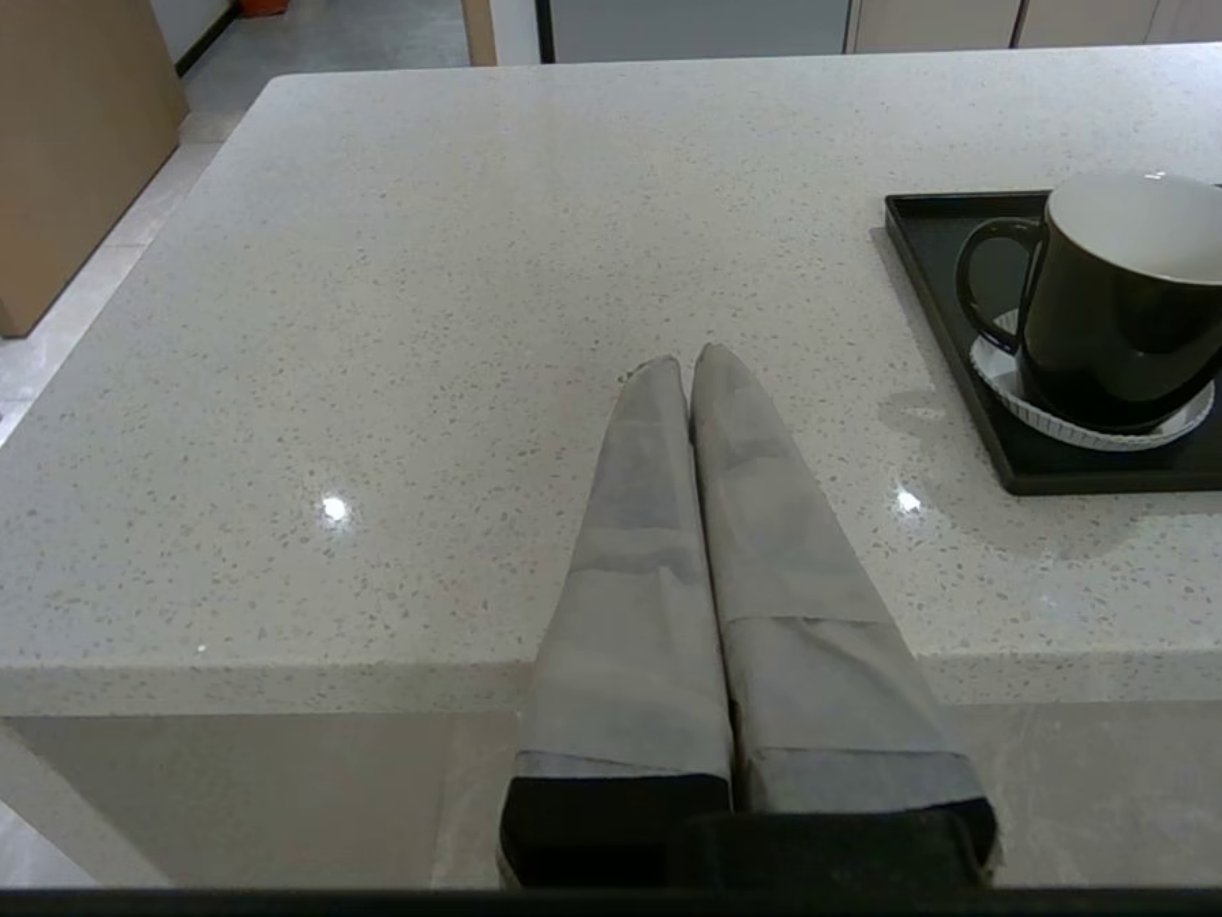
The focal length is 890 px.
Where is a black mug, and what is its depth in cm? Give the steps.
Location: (1158, 253)
Opposite edges: (1062, 185), (1207, 382)
Span in pixels = sqrt((1207 - 1062)^2 + (382 - 185)^2) = 245 px
True span: about 10.2 cm
Depth = focal length * true span / span in pixels = 890 * 10.2 / 245 = 37.1 cm
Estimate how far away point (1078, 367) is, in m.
0.374
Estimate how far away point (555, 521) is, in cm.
38.8
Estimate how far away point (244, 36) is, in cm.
360.4
